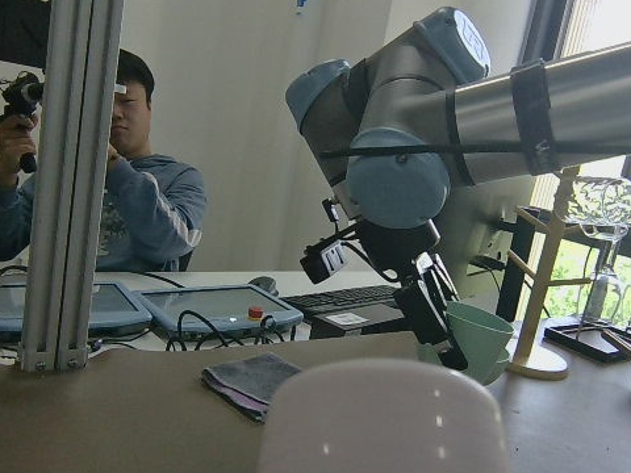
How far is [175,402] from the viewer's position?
2.151 feet

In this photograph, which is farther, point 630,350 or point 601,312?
point 601,312

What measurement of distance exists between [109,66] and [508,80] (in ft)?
1.273

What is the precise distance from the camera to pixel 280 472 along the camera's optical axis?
0.323 feet

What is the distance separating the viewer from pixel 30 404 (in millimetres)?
600

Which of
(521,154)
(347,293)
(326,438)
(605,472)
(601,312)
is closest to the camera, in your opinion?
(326,438)

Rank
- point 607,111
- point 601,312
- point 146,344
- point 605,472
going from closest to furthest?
point 607,111 → point 605,472 → point 146,344 → point 601,312

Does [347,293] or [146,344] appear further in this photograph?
[347,293]

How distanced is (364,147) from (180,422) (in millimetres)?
332

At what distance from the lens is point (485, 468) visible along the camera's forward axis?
0.314 ft

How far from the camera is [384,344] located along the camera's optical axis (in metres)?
0.961

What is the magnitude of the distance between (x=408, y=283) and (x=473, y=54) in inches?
8.96

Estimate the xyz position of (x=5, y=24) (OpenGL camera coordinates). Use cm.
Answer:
(-54.1, 37.1, -109.6)

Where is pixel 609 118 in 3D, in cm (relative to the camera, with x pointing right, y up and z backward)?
(21.9, 8.8, -45.4)

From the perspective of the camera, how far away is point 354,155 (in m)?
0.529

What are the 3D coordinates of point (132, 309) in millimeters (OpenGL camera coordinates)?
(-334, -133, -1120)

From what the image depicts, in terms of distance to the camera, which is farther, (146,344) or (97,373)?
(146,344)

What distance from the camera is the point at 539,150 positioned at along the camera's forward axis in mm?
484

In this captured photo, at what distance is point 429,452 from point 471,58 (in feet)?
1.789

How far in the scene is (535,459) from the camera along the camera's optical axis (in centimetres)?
67.2

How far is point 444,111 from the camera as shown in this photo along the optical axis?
0.520 m

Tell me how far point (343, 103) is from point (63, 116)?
28.2 centimetres
